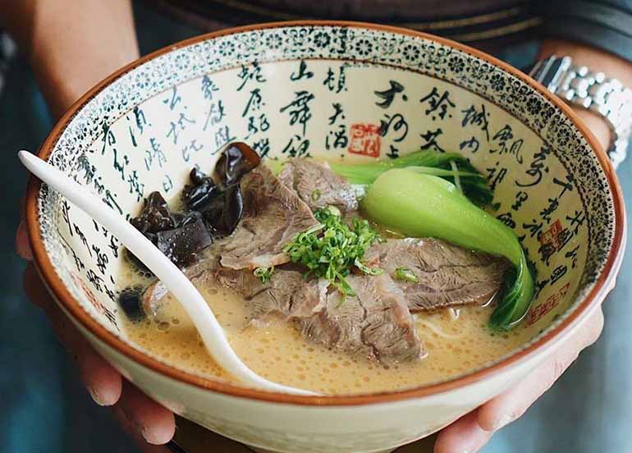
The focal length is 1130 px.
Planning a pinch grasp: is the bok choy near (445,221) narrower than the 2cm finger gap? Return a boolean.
False

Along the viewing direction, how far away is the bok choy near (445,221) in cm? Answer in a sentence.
The depth of the bok choy near (445,221) is 45.8cm.

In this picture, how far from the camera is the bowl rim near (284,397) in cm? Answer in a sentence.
The depth at the bowl rim near (284,397) is 34.1cm.

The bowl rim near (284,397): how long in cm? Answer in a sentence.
The maximum extent of the bowl rim near (284,397) is roughly 18.9cm.

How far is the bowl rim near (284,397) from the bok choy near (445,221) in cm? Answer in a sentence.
The vector from the bowl rim near (284,397) to the bok choy near (445,221) has a length of 14.3cm.

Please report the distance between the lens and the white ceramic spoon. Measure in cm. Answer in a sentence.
Relative to the camera, the white ceramic spoon sits at a depth of 41.1cm.

